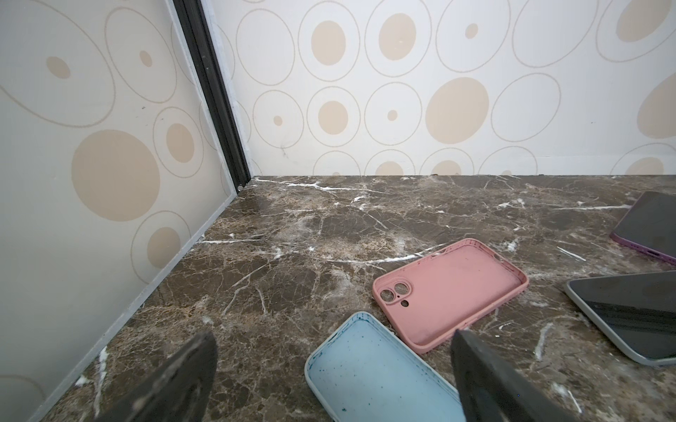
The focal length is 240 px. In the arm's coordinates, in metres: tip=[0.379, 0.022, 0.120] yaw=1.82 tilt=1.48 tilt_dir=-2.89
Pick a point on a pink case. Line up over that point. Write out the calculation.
Pink case: at (463, 280)
Spot straight below the gripper: below the image
Error right in the image: about 0.131 m
Error up in the image: about 0.121 m
Image right, in the arm's axes = (cos(yaw), sin(yaw)) = (cos(1.82), sin(1.82)) = (-0.247, 0.969)
Image up, in the arm's axes = (-sin(yaw), cos(yaw)) = (-0.969, -0.247)
Move = error right * image right + error up * image up = 0.131 * (-0.247, 0.969) + 0.121 * (-0.969, -0.247) = (-0.150, 0.097) m
Target = tip + move = (0.379, 0.022) + (-0.150, 0.097) = (0.229, 0.119) m
Distance to move = sqrt((-0.150)^2 + 0.097^2) = 0.179 m
Lined up to begin with (within 0.02 m)? 0.179 >= 0.02, so no
